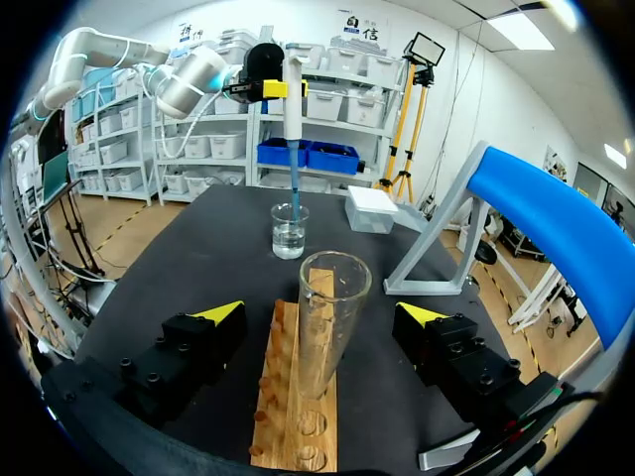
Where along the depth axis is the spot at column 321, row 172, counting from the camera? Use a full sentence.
Measured from the camera, the spot at column 321, row 172 is 1690 mm away.
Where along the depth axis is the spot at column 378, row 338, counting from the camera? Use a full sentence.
Measured from the camera, the spot at column 378, row 338 is 252 mm away.
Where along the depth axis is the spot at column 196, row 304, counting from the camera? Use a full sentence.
Measured from the camera, the spot at column 196, row 304 is 253 mm away.
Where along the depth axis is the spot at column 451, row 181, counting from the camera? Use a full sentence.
Measured from the camera, the spot at column 451, row 181 is 2257 mm away.
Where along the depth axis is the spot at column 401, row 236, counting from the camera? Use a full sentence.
Measured from the camera, the spot at column 401, row 236 is 490 mm away.
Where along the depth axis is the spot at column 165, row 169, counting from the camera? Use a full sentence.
Measured from the camera, the spot at column 165, row 169 is 1864 mm away.
